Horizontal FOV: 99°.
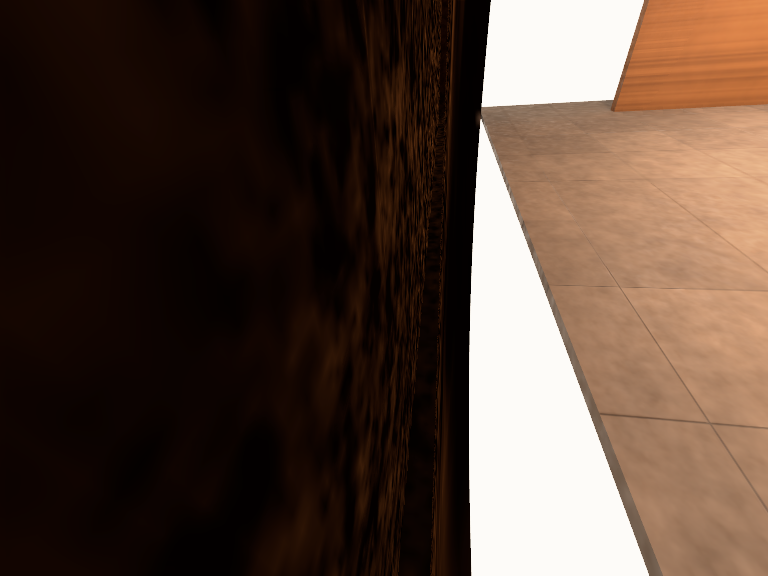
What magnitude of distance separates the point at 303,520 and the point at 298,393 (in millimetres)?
63

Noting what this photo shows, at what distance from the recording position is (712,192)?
1796 millimetres

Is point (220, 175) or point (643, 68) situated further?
point (643, 68)

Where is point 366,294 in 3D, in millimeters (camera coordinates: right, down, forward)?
(-14, 5, 271)

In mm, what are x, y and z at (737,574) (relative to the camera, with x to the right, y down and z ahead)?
(639, 518, 596)

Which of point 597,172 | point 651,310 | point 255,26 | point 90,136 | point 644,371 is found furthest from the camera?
point 597,172

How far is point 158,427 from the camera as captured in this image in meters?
0.071

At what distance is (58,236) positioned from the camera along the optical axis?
5.1cm

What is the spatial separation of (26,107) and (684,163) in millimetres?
3018

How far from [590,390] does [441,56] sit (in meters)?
3.704

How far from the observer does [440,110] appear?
147.74 inches

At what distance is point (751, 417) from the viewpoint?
2.683 feet

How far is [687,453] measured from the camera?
76.3cm

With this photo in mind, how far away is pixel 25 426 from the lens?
0.048m

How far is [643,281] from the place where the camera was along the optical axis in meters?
1.255

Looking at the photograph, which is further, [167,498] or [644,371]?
[644,371]

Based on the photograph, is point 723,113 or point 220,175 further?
point 723,113

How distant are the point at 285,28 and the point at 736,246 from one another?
6.496 ft

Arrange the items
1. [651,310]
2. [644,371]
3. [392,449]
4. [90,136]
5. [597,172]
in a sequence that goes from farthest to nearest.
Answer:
1. [597,172]
2. [651,310]
3. [644,371]
4. [392,449]
5. [90,136]

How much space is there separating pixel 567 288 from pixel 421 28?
990mm

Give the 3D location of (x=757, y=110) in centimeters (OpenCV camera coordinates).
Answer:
(342.9, -163.0, 302.8)

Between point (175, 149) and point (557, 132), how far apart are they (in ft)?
11.684

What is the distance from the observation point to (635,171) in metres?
2.109
